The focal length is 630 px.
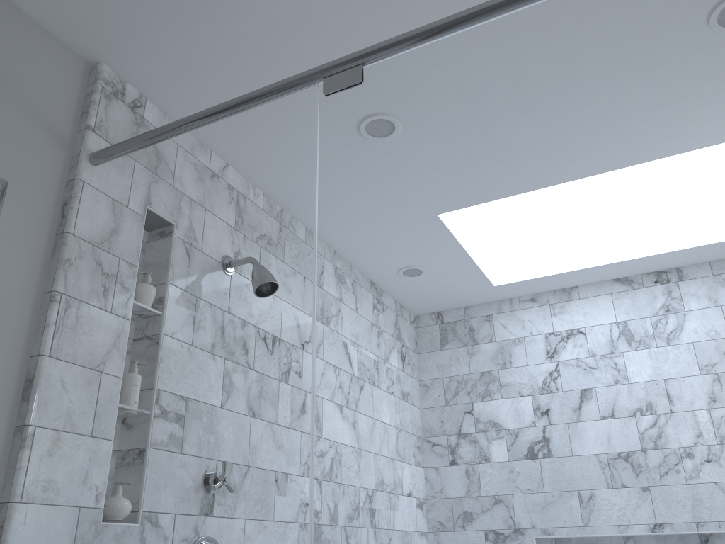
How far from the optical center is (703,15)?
4781 millimetres

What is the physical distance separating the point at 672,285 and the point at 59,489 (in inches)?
200

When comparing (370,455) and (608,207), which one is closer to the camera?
(370,455)

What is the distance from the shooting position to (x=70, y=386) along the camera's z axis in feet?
14.9

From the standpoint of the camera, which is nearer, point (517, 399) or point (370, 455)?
point (370, 455)

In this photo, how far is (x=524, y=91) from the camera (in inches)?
209

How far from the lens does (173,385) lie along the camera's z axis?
4678 mm

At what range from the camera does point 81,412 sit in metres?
4.42

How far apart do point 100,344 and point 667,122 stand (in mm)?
4772

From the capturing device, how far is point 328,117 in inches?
226

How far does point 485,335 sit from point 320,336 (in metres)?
1.63

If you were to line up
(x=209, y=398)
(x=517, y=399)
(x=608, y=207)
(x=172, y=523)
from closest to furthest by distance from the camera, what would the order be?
(x=172, y=523), (x=209, y=398), (x=517, y=399), (x=608, y=207)

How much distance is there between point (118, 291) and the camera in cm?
505

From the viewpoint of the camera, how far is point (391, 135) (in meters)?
5.63

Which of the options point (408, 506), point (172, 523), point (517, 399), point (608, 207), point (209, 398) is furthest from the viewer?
point (608, 207)

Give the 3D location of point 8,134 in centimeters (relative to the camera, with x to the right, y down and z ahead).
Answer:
(-87, -34, 155)

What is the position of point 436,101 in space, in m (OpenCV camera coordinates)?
(0.65, -1.49, 5.51)

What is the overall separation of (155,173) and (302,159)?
4.39 feet

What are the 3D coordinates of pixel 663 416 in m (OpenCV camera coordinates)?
(2.37, 1.14, 4.95)

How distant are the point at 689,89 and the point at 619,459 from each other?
294cm

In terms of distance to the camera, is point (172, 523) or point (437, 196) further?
point (437, 196)

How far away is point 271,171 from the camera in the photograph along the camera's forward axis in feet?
19.3

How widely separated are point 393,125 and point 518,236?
1696 millimetres
